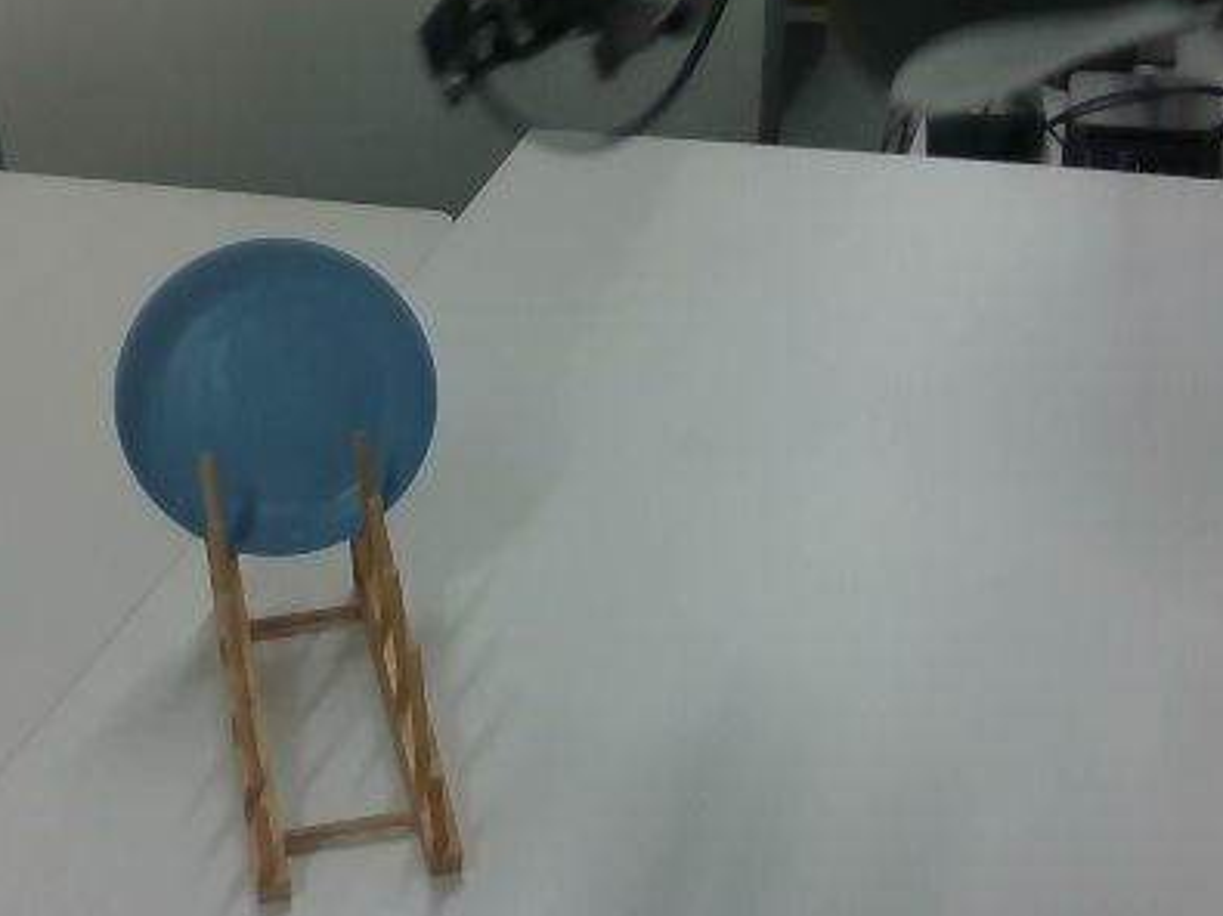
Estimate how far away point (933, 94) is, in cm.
77.9
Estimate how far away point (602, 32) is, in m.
0.906
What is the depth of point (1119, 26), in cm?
76.1
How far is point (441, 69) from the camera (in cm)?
95.3
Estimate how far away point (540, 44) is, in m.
0.945
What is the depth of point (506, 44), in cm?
95.3
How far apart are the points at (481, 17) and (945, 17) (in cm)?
24.9
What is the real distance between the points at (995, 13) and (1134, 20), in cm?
6.3
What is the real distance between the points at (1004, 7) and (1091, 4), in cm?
3.6
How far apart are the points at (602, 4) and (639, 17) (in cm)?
2.0
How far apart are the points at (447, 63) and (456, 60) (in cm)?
0.5
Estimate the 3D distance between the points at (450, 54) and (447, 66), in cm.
1.2
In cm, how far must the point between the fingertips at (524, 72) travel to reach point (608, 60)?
4.6
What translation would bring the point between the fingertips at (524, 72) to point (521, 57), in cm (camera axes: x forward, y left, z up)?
-7.4, 0.6, -1.4
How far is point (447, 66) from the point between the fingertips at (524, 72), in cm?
9.1
